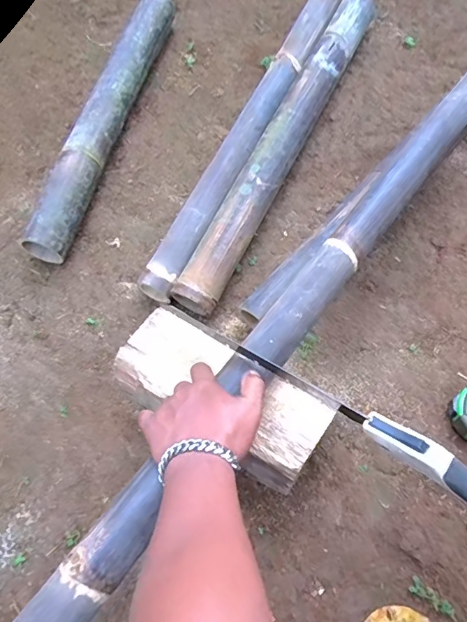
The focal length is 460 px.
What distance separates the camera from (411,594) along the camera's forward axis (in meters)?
0.547

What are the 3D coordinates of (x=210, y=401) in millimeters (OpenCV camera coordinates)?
(-22, 88, 440)

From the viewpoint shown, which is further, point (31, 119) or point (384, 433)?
point (31, 119)

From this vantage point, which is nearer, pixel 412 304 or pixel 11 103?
pixel 412 304

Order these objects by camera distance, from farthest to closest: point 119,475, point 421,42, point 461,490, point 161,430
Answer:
1. point 421,42
2. point 119,475
3. point 161,430
4. point 461,490

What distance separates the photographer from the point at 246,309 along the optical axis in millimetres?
656

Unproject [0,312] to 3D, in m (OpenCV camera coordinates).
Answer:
(-0.382, 0.004, 0.774)

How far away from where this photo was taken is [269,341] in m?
0.516

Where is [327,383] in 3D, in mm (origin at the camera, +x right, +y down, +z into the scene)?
(139, 107, 665)

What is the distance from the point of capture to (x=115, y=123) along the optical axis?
2.800ft

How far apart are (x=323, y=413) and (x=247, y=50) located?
788 mm

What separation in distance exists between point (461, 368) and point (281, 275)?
0.301 metres

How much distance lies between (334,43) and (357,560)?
855 mm

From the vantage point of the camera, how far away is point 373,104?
0.870 meters

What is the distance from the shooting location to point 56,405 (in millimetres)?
699

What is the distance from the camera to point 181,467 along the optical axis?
1.271 feet

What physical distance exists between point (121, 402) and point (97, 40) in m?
0.786

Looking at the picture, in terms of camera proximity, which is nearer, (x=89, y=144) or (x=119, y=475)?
(x=119, y=475)

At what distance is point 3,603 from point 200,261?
1.748 feet

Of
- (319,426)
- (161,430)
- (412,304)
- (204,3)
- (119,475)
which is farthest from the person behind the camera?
(204,3)

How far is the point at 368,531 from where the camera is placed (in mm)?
581

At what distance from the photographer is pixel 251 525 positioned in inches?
23.70

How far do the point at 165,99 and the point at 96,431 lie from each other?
0.650m
